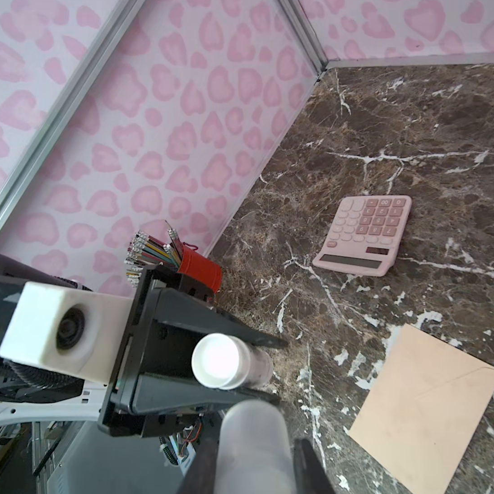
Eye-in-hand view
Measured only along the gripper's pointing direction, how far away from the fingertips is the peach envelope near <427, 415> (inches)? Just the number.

7.0

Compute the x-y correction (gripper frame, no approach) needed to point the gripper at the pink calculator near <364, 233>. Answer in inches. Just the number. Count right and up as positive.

(7.2, -4.0)

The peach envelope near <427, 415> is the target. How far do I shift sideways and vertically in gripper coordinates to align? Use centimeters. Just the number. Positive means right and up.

(21.0, -23.4)

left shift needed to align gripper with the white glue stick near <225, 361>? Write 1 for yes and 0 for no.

1

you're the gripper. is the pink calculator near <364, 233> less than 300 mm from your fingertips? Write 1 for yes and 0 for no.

0

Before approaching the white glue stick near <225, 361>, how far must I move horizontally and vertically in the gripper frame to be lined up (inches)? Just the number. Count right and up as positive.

(-0.5, -0.9)

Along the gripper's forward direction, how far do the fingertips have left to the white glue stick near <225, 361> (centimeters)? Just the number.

4.9

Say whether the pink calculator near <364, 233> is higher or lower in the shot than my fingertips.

higher

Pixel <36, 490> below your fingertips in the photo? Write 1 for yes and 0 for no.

1

